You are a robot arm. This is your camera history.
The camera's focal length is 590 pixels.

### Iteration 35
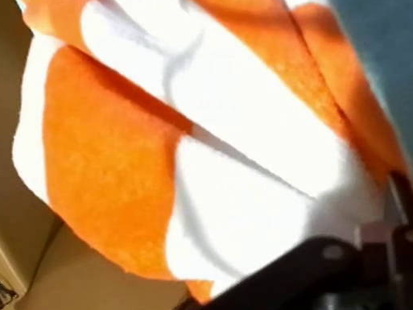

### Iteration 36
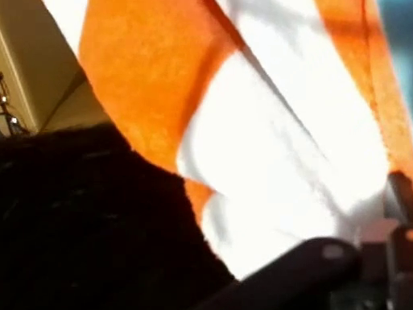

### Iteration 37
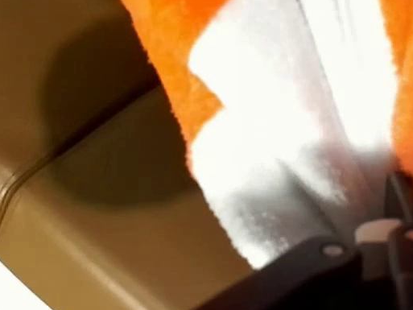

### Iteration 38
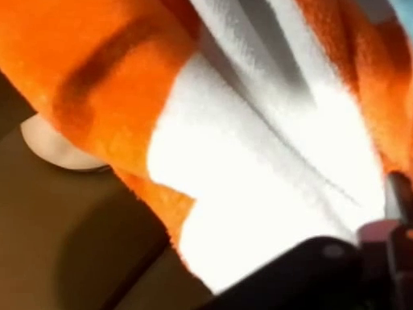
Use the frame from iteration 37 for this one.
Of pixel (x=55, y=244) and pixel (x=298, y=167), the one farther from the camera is pixel (x=55, y=244).
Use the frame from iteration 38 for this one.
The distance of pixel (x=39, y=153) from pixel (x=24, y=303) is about 9.3 in.
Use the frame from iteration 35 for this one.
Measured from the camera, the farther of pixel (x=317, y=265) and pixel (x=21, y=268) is pixel (x=21, y=268).
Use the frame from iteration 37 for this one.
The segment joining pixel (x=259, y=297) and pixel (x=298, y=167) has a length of 2.5 in.
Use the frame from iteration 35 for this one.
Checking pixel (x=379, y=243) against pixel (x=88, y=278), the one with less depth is pixel (x=379, y=243).
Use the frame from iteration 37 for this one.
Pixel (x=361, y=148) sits 6.4 in from the camera.
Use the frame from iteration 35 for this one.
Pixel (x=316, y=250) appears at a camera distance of 4.7 in.
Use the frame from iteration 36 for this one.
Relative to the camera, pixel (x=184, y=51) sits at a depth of 7.9 in.
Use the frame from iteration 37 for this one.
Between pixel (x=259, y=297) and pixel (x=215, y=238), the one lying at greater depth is pixel (x=215, y=238).
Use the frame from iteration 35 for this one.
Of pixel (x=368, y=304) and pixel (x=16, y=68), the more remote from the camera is pixel (x=16, y=68).
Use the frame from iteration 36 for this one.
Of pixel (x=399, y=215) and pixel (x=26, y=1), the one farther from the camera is pixel (x=26, y=1).
